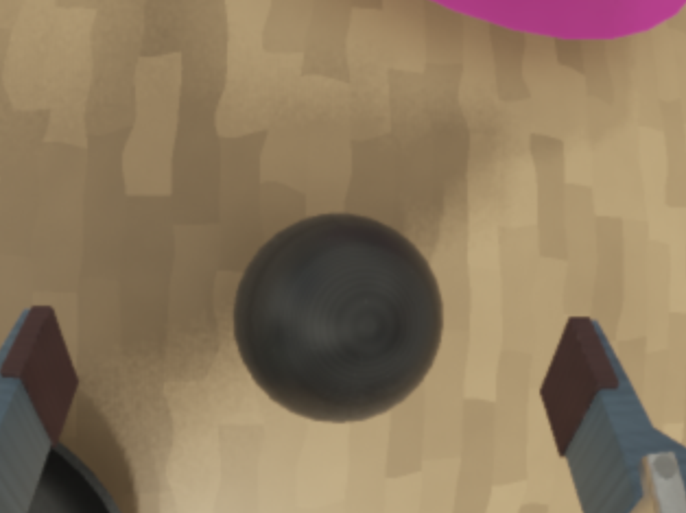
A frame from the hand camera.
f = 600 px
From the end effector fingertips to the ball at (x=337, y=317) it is 1.4 centimetres.
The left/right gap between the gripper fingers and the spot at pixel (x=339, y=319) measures 0.6 centimetres to the right.
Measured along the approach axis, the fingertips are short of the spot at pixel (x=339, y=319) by 1.2 centimetres.
